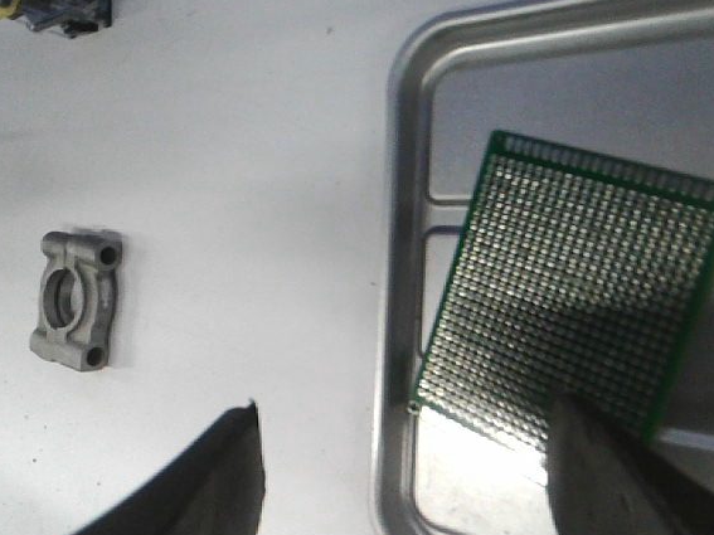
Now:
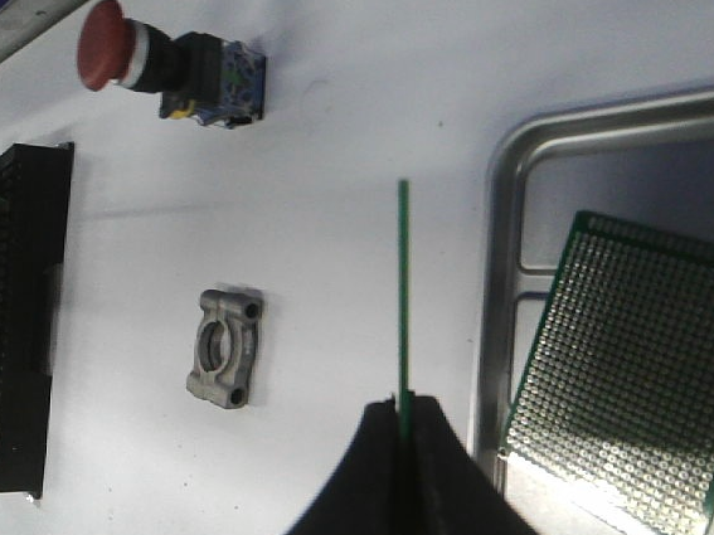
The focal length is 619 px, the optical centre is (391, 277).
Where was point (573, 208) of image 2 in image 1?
[487, 127]
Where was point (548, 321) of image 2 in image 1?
[462, 258]
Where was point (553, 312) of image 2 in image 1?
[468, 248]
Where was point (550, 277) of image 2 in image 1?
[464, 208]
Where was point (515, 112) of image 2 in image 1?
[420, 15]
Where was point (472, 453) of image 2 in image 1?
[381, 410]
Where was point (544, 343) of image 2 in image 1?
[458, 283]
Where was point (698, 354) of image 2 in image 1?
[627, 290]
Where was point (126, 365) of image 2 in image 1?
out of view
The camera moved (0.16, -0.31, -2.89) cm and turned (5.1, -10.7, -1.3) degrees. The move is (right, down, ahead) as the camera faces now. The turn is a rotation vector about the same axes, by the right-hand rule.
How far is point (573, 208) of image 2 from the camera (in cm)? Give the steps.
In image 1: (487, 127)
Lens distortion: small
With the camera's turn undone = (487, 127) rotated by (-5.1, 10.7, 1.3) degrees = (611, 182)
Disparity in x = 611 - 573 = 38 px
Pixels from centre = 611 - 391 = 220 px
Depth = (focal length × move right - pixels from centre × move ahead) / disparity = (619 × 0.16 - 220 × (-2.89)) / 38 = (99.04 - (-635.8)) / 38 = 734.84 / 38 = 19.3 cm
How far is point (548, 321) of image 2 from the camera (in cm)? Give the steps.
In image 1: (462, 258)
Lens distortion: small
With the camera's turn undone = (462, 258) rotated by (-5.1, 10.7, 1.3) degrees = (583, 317)
Disparity in x = 583 - 548 = 35 px
Pixels from centre = 583 - 391 = 192 px
Depth = (focal length × move right - pixels from centre × move ahead) / disparity = (619 × 0.16 - 192 × (-2.89)) / 35 = (99.04 - (-554.88)) / 35 = 653.92 / 35 = 18.7 cm
